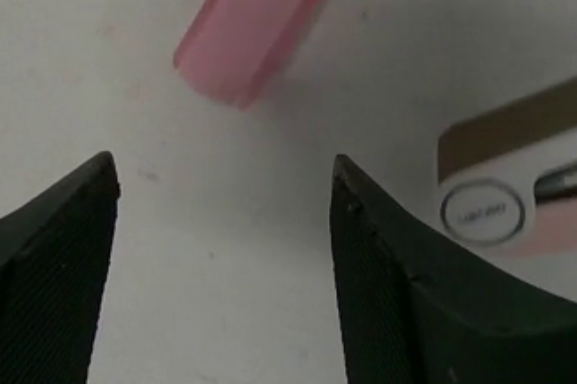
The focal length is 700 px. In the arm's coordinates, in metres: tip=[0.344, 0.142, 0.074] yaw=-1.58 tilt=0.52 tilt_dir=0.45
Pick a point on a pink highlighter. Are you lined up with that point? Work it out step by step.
Pink highlighter: at (257, 13)
Going straight down, the gripper lands at: (282, 70)
Offset right in the picture: about -0.005 m
Offset up in the picture: about 0.020 m
Picture right, in the arm's axes = (cos(yaw), sin(yaw)) = (cos(-1.58), sin(-1.58)) = (-0.009, -1.000)
Picture up, in the arm's axes = (-sin(yaw), cos(yaw)) = (1.000, -0.009)
Move = offset right * picture right + offset up * picture up = -0.005 * (-0.009, -1.000) + 0.020 * (1.000, -0.009) = (0.020, 0.005) m
Target = tip + move = (0.344, 0.142) + (0.020, 0.005) = (0.364, 0.147) m
Length of the move = sqrt(0.020^2 + 0.005^2) = 0.021 m
Lined up (within 0.02 m)? 0.021 >= 0.02, so no
